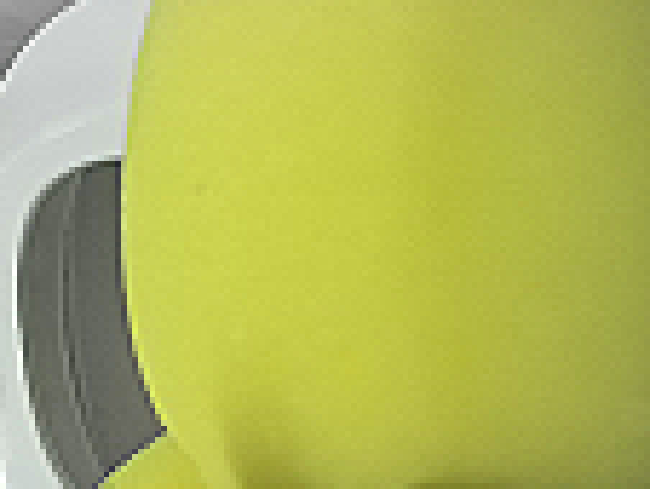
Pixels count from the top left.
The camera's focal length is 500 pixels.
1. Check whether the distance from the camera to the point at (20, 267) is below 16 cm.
No
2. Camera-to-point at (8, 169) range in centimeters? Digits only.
36.7
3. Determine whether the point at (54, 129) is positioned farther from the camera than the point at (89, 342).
No
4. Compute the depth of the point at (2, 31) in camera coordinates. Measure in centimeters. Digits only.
37.4
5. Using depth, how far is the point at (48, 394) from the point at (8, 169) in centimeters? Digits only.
18.3
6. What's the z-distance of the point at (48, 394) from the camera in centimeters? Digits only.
38.2
